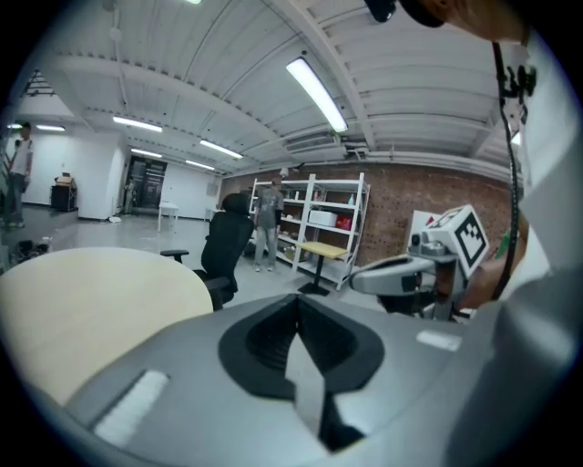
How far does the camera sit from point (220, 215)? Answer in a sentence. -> The camera is separated from point (220, 215) by 3.5 feet.
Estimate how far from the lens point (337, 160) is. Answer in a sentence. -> The camera is separated from point (337, 160) by 8.7 feet.
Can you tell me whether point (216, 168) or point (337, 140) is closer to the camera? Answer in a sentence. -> Out of point (216, 168) and point (337, 140), closest to the camera is point (337, 140).
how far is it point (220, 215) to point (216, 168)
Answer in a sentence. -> The distance from point (220, 215) to point (216, 168) is 16.4 feet.
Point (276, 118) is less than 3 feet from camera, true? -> no
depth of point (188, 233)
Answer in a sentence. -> From where the picture was taken, point (188, 233) is about 11.2 feet away.
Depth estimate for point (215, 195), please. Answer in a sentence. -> The range from the camera to point (215, 195) is 18.5 feet.
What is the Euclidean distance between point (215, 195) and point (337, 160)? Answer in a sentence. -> Between point (215, 195) and point (337, 160), the distance is 17.5 feet.
